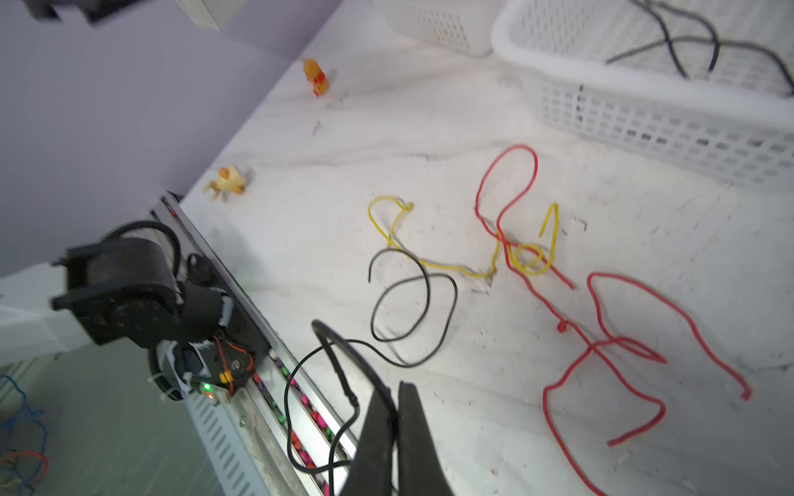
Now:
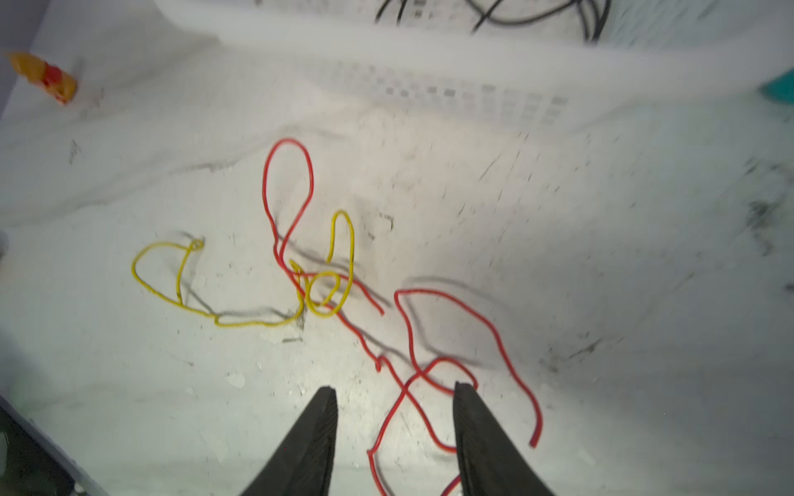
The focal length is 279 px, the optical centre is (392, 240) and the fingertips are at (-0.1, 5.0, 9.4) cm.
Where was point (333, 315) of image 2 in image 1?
[523, 282]
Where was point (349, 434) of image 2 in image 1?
[521, 375]
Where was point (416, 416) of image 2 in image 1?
[593, 377]
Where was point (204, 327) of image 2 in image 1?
[403, 265]
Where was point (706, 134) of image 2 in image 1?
out of view
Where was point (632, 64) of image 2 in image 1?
out of view
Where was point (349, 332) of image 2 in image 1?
[534, 298]
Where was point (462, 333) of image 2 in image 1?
[645, 325]
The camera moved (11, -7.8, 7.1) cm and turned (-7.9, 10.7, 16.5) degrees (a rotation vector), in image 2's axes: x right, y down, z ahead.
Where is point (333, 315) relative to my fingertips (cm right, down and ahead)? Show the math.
In image 1: (523, 282)
Lens distortion: small
Without the rotation = (523, 282) rotated by (7.9, -10.7, -16.5) degrees = (465, 213)
Shift in x = 465 − 333 = 132 px
Pixels from centre = 465 − 392 = 73 px
Depth = (focal length × move right − pixels from centre × move ahead) / shift = (279 × 11 − 73 × 7.1) / 132 = (3069 − 518.3) / 132 = 2550.7 / 132 = 19.3 cm
Right of the camera ≈ -4.0 cm
Down from the camera ≈ 4.9 cm
Offset = (right, down, depth) − fingertips = (-4.0, 4.9, 19.3) − (-0.1, 5.0, 9.4) = (-3.9, -0.1, 9.9) cm
Would closing now pinch that exact spot? no
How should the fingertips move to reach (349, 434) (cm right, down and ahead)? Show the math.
In image 1: (521, 375)
Lens distortion: small
Without the rotation = (521, 375) rotated by (7.9, -10.7, -16.5) degrees = (482, 293)
Shift in y = 293 − 434 = -141 px
Pixels from centre = 293 − 240 = 53 px
Depth = (focal length × move down − pixels from centre × move ahead) / shift = (279 × (-7.8) − 53 × 7.1) / (-141) = (-2176.2 − 376.3) / (-141) = -2552.5 / (-141) = 18.1 cm
Right of the camera ≈ -2.8 cm
Down from the camera ≈ 11.8 cm
Offset = (right, down, depth) − fingertips = (-2.8, 11.8, 18.1) − (-0.1, 5.0, 9.4) = (-2.7, 6.8, 8.7) cm
Would closing now pinch that exact spot? no
